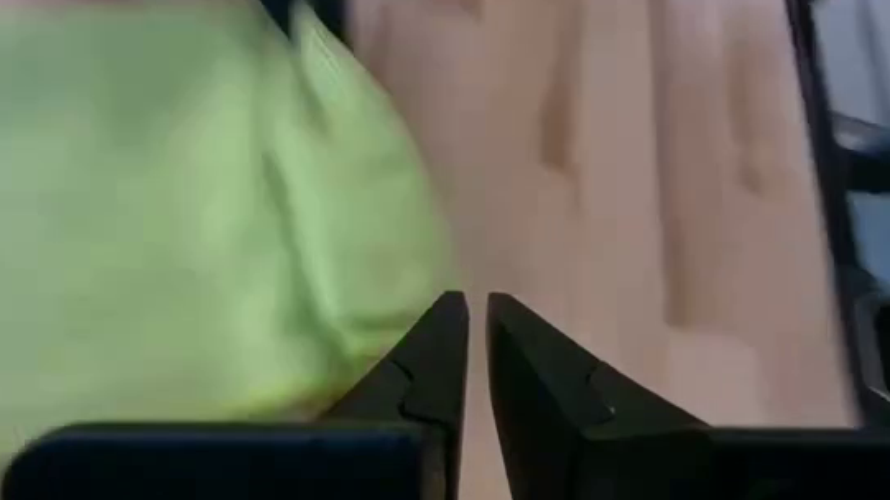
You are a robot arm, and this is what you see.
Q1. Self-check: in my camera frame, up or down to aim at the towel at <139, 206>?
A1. Up

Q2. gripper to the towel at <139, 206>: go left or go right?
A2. Left

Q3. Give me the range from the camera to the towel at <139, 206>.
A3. 14.7 centimetres

